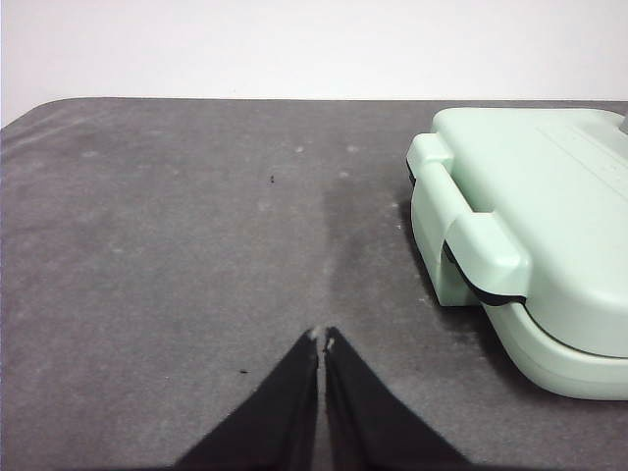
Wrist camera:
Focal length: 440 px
How far is it from the flat griddle at x=549, y=227 over to the spot at x=100, y=318? Use millimetres. roughly 274 millimeters
What's the camera depth reading for the flat griddle at x=549, y=227? Use millimetres. roughly 225 millimeters
How much distance lies between the spot at x=43, y=45 and the spot at x=361, y=273, point to point? Use millimetres. roughly 605 millimeters
What depth would a depth sensor at the camera report for the spot at x=97, y=28? Use millimetres. roughly 632 millimeters
